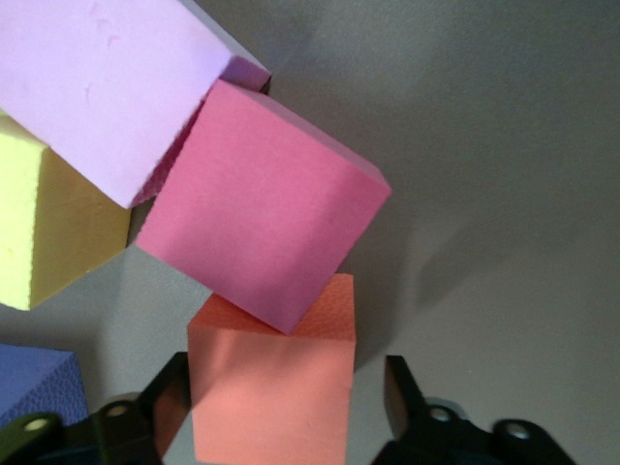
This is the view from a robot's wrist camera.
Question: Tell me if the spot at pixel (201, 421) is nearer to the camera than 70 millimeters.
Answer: No.

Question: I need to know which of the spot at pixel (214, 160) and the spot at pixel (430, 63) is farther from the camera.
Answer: The spot at pixel (430, 63).

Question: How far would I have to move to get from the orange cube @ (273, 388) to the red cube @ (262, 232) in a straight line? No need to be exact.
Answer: Roughly 59 millimeters.

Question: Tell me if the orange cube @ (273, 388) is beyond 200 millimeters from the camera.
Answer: No.

